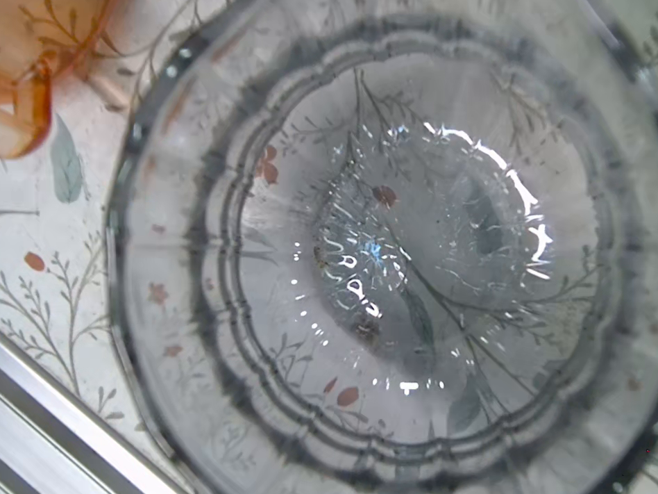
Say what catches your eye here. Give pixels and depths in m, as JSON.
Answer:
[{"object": "jug", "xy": [406, 261], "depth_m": 0.161}]

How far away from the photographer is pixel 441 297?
15.9cm

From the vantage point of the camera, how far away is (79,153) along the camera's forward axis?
0.192 metres

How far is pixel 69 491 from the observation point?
8.07 inches

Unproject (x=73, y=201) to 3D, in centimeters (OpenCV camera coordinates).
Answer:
(-9.4, -1.6, 19.4)

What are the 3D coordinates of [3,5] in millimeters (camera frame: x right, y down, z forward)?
(-115, -81, 192)

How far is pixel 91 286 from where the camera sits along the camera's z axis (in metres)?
0.195

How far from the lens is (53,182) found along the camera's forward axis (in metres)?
0.195

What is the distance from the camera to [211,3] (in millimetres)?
176

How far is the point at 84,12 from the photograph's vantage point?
183 millimetres

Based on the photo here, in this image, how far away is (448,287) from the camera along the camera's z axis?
0.158 m
